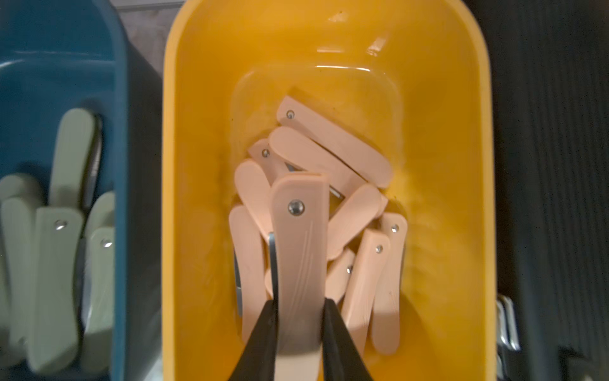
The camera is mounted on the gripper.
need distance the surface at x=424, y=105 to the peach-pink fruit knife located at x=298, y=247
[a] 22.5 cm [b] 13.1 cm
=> b
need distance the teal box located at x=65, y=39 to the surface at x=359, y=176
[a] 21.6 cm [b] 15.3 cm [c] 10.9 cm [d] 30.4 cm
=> a
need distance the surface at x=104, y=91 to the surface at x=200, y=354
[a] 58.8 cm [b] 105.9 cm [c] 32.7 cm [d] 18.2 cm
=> d
